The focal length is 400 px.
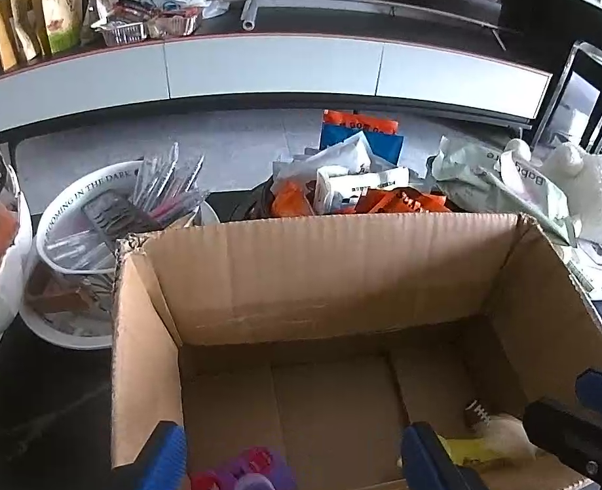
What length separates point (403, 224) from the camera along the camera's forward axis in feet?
0.668

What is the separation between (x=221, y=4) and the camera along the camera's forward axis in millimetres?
1216

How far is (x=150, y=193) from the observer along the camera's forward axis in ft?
1.097

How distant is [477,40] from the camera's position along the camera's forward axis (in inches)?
51.13

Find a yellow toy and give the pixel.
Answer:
(471,452)

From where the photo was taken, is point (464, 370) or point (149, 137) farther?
point (149, 137)

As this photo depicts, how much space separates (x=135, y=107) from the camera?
3.864ft

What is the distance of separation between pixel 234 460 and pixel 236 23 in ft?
4.101

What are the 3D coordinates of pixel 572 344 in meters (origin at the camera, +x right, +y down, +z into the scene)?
(0.152, 0.048, 0.183)

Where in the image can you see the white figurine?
[504, 433]

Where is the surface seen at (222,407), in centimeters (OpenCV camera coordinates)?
(-5.5, 11.2, 26.2)

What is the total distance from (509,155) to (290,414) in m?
0.303

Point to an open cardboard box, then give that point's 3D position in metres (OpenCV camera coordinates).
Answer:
[331,288], at (0.016, 0.023, 0.214)

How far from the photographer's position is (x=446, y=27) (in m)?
1.370

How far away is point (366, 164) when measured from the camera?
0.325 metres

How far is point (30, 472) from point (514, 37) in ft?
6.145

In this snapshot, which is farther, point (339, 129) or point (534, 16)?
point (534, 16)

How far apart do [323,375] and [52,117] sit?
1305 millimetres

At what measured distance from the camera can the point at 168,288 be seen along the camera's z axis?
0.646 ft

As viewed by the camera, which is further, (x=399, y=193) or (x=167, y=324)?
(x=399, y=193)
